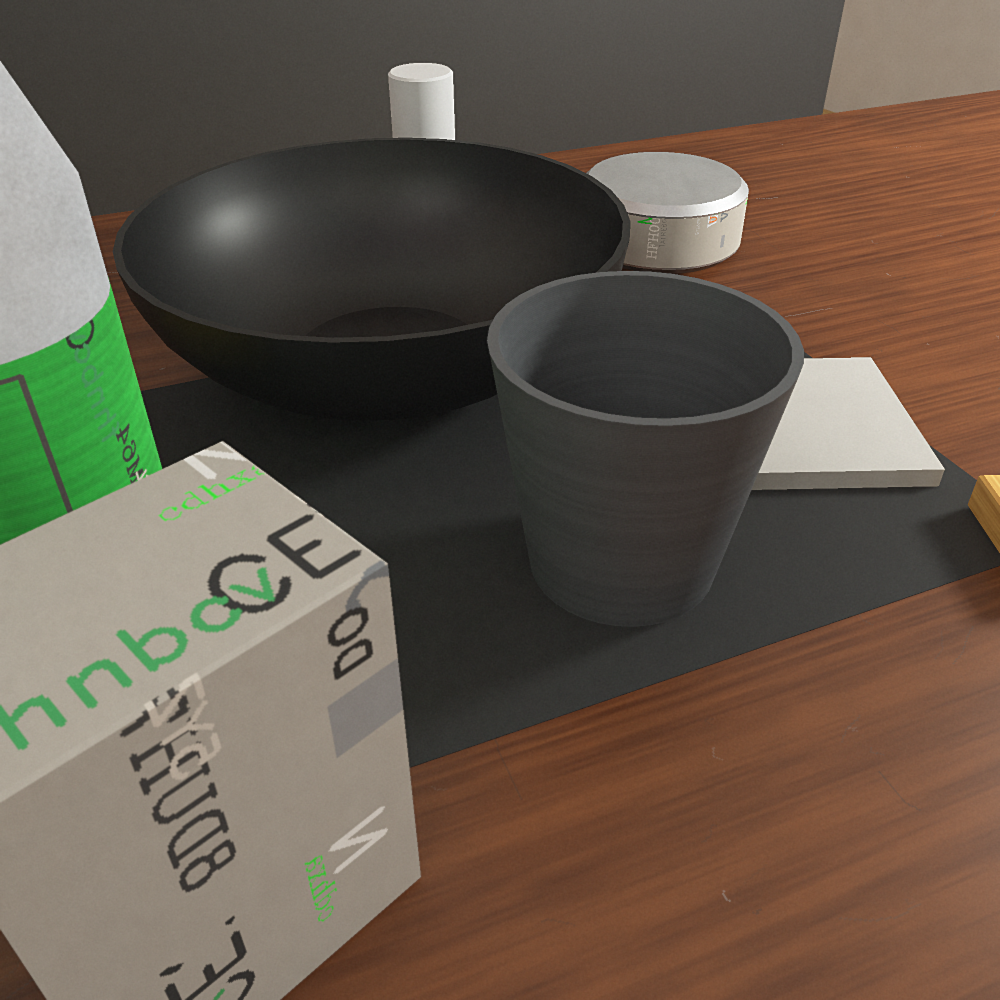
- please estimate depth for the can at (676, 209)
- 0.453 metres
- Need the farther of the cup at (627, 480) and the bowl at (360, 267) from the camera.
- The bowl
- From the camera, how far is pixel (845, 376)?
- 0.382 metres
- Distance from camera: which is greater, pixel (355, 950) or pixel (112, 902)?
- Pixel (355, 950)
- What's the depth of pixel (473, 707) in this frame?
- 0.261 metres
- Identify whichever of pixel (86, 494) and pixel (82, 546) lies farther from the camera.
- Pixel (86, 494)
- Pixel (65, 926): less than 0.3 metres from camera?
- Yes
